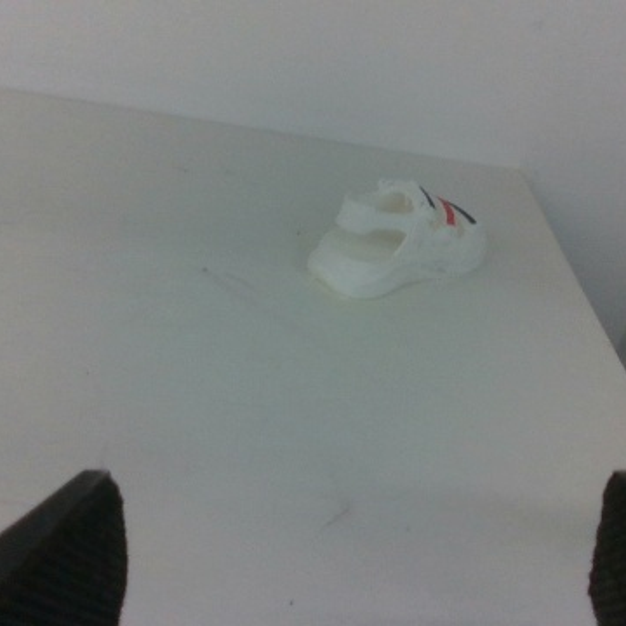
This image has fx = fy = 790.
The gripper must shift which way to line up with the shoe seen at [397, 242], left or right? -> That's right.
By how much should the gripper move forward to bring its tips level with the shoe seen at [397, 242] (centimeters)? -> 36.4 cm.
